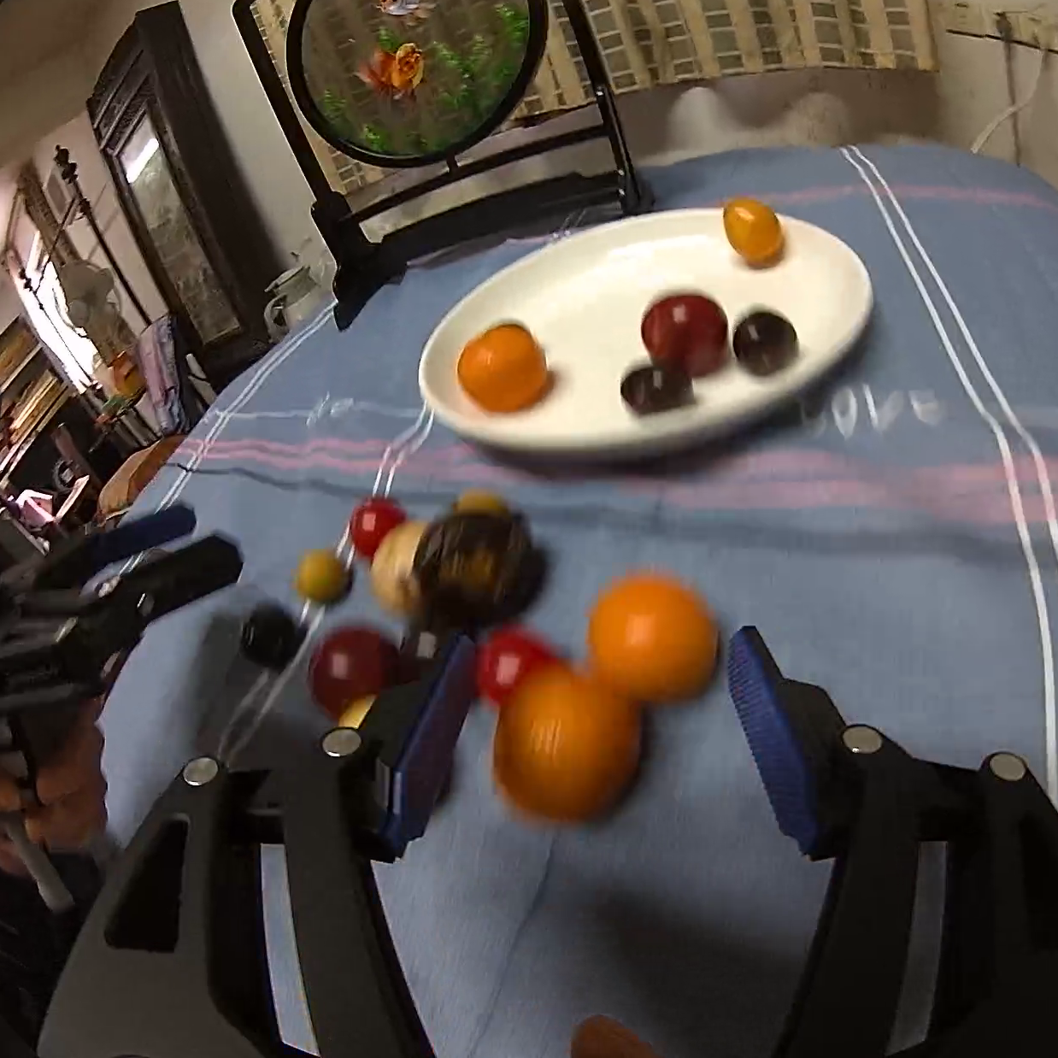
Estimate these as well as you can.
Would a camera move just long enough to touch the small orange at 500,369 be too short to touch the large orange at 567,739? No
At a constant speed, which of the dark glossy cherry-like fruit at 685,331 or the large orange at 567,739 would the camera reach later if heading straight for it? The dark glossy cherry-like fruit
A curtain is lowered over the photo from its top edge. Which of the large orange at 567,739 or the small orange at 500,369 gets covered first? The small orange
